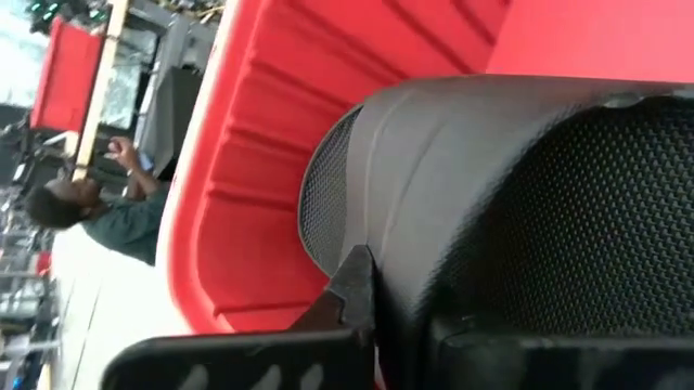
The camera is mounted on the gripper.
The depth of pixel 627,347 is 3 centimetres.
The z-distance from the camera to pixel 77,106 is 205 centimetres.
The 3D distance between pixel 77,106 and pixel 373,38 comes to 250 centimetres.
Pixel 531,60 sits 25 centimetres from the camera.
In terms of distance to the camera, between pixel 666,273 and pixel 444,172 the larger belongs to pixel 666,273.
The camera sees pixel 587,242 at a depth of 11 centimetres.
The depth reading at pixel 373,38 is 19 centimetres.
